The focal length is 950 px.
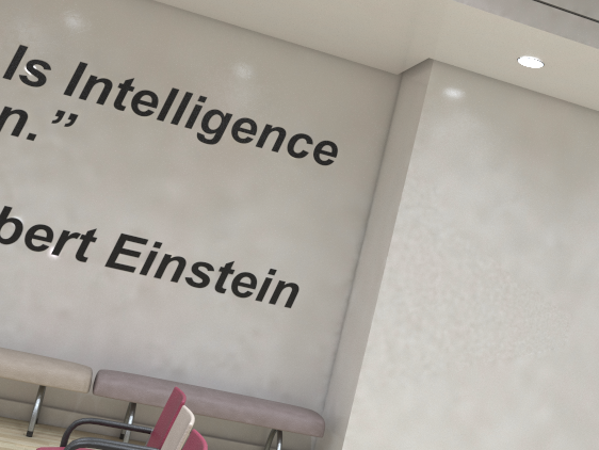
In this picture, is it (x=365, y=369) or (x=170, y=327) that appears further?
(x=170, y=327)

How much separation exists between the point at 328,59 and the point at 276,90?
21.1 inches

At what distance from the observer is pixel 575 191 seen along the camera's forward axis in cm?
770

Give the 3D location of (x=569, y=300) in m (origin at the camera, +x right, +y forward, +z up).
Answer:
(2.24, 7.69, -0.63)

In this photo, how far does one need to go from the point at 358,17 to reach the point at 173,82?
73.7 inches

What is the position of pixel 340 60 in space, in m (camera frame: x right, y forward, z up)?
(0.36, 8.20, 1.43)

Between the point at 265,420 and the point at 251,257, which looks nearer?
the point at 265,420

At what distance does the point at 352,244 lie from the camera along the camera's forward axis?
323 inches

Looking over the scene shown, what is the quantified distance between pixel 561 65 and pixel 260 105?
8.57 feet

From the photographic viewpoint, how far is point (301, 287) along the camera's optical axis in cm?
812

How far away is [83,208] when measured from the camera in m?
7.79

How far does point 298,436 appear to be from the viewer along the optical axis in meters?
8.11

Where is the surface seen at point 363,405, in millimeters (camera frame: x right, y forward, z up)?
(504, 7345, -1408)

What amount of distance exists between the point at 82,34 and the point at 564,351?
4.70 m

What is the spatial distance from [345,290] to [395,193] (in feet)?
3.57

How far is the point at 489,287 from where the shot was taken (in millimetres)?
7555

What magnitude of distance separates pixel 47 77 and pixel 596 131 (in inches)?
177

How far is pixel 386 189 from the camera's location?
25.9 feet

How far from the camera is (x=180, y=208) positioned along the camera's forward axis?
793cm

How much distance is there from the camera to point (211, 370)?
7978 millimetres

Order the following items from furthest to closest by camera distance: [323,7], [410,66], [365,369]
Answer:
[410,66], [365,369], [323,7]

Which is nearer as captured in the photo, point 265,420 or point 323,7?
point 323,7

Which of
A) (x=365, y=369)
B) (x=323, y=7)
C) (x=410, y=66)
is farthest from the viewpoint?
(x=410, y=66)
